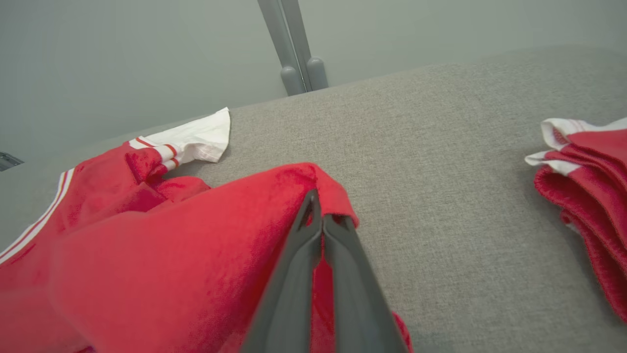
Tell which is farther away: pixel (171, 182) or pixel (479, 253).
Pixel (171, 182)
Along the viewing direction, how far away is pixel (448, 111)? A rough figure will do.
0.23 meters
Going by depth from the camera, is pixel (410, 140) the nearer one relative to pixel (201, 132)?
Yes
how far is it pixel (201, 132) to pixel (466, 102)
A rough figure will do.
0.28 meters
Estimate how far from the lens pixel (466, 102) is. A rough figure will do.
0.23 meters
